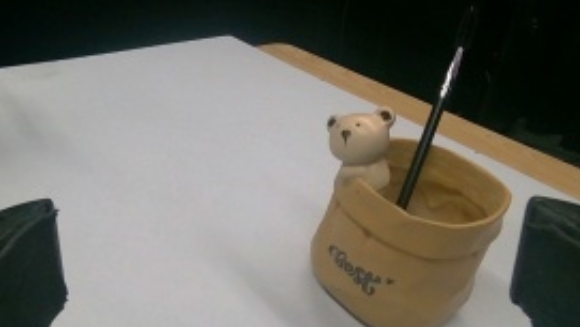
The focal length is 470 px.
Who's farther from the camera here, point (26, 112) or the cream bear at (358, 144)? point (26, 112)
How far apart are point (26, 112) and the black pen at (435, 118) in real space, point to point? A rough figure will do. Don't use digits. three hundred sixty-four millimetres
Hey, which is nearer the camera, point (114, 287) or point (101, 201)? point (114, 287)
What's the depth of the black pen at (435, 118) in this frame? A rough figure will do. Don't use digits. two hundred fifteen millimetres
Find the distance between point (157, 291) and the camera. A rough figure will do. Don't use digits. two hundred forty-seven millimetres
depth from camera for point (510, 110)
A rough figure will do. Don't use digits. one thousand eight hundred four millimetres
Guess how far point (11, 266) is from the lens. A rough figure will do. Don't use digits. sixty-seven millimetres
